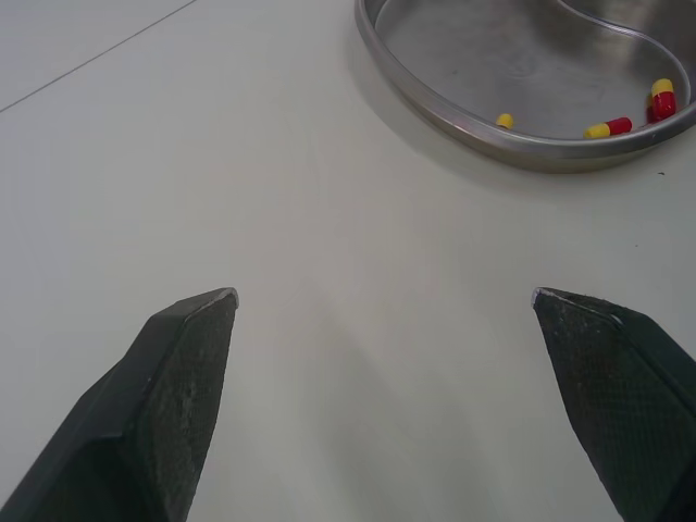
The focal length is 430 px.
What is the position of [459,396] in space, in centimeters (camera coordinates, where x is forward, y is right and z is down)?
(15.0, 3.9, 4.8)

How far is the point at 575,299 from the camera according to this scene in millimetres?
88

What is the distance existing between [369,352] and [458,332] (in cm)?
3.4

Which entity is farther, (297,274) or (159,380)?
(297,274)

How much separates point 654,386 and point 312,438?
0.12 m

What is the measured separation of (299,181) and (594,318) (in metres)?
0.15

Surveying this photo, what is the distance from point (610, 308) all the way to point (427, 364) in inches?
3.42

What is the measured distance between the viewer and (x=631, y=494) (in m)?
0.07

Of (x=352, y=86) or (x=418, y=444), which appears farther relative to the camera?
(x=352, y=86)

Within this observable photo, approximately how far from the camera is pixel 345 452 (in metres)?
0.15

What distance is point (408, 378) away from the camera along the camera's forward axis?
0.16m

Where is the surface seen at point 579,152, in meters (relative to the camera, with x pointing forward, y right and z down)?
(0.174, 0.094, -0.044)

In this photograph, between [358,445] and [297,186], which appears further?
[297,186]

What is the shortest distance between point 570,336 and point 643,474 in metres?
0.03

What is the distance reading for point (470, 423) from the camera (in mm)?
146

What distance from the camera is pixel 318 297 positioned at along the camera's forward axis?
176 millimetres

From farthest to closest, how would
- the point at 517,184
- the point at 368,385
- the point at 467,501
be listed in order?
the point at 517,184
the point at 368,385
the point at 467,501

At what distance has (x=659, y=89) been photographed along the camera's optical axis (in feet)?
0.64

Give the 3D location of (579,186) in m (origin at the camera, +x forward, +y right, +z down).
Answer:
(0.183, 0.098, -0.032)

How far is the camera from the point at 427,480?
14.2 centimetres

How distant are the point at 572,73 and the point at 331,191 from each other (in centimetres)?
13.5

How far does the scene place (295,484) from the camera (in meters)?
0.14

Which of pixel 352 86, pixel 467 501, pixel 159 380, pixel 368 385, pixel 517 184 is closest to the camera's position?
pixel 159 380
